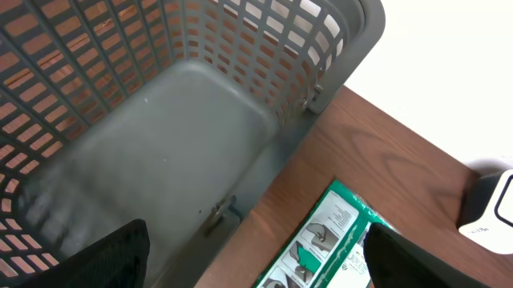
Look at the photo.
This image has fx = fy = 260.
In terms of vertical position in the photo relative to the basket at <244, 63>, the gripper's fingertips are further down.
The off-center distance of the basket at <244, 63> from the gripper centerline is 2.1 cm to the left.
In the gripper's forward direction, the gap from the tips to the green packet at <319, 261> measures 20.6 cm.
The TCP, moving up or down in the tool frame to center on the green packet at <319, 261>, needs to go 26.2 cm down.
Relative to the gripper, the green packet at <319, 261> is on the right.
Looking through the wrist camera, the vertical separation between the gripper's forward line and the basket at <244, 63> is 0.8 cm up.
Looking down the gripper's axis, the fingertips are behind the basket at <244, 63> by 34.6 cm.
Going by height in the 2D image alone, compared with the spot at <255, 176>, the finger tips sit lower.
